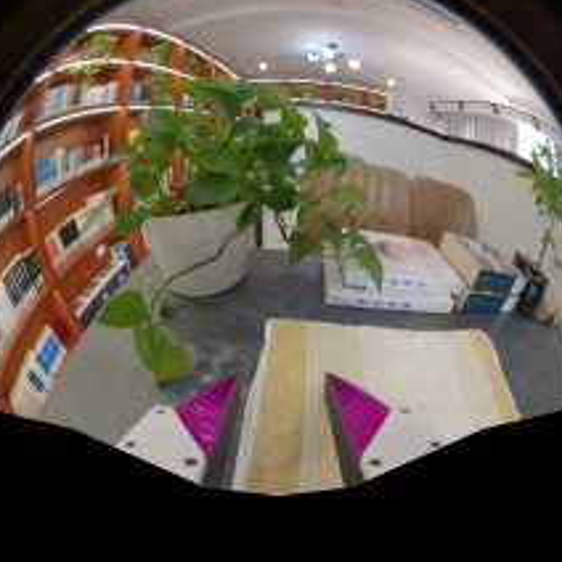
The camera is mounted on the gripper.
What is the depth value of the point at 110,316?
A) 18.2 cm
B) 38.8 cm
A

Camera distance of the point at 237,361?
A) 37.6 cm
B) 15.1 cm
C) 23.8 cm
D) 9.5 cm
C

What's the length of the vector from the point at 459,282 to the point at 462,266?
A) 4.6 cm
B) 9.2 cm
A

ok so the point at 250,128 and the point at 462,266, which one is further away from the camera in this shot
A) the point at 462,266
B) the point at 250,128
A

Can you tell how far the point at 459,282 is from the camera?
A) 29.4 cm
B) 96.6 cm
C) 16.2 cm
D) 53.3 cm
A

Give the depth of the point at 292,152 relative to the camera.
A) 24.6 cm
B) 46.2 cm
A

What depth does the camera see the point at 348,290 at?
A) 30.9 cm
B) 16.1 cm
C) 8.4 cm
A

